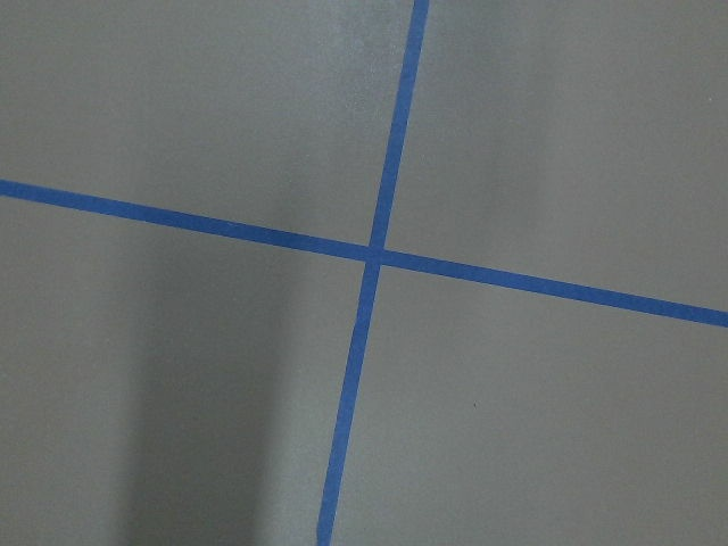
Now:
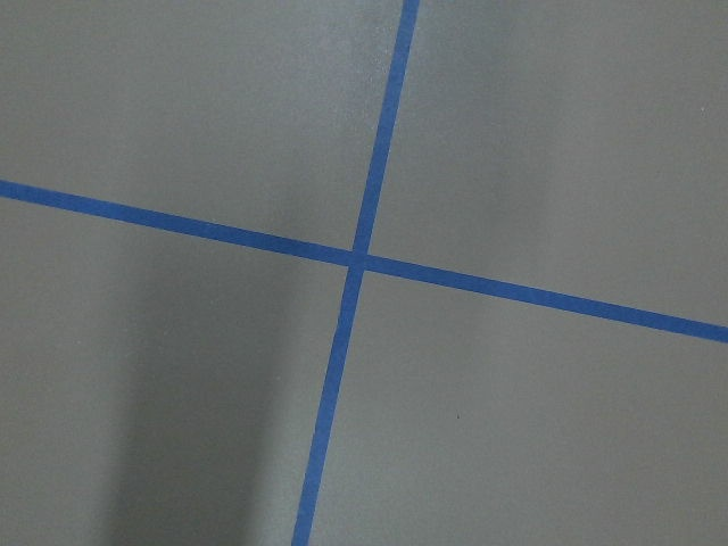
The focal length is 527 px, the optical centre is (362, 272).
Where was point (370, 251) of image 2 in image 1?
[386, 246]
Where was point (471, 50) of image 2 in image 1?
[481, 47]
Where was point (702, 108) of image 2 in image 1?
[707, 100]
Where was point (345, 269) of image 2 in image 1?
[362, 264]
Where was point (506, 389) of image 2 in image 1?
[520, 377]
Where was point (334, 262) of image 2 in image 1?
[352, 257]
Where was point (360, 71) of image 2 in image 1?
[372, 69]
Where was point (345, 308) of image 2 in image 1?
[363, 302]
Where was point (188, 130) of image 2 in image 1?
[205, 131]
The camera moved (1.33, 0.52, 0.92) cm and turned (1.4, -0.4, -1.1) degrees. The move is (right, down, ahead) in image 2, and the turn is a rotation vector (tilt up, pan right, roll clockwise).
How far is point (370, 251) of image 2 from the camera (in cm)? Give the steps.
Same point in image 1: (386, 246)
Lens distortion: small
Corrected for the turn = (386, 246) rotated by (-1.4, 0.4, 1.1) degrees = (390, 259)
Shift in x = 390 − 370 = 20 px
Pixels from centre = 390 − 362 = 28 px
Depth = (focal length × move right − pixels from centre × move ahead) / shift = (527 × 1.33 − 28 × 0.92) / 20 = (700.91 − 25.76) / 20 = 675.15 / 20 = 33.8 cm
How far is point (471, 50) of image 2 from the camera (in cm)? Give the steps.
Same point in image 1: (481, 47)
Lens distortion: small
Corrected for the turn = (481, 47) rotated by (-1.4, 0.4, 1.1) degrees = (488, 64)
Shift in x = 488 − 471 = 17 px
Pixels from centre = 488 − 362 = 126 px
Depth = (focal length × move right − pixels from centre × move ahead) / shift = (527 × 1.33 − 126 × 0.92) / 17 = (700.91 − 115.92) / 17 = 584.99 / 17 = 34.4 cm
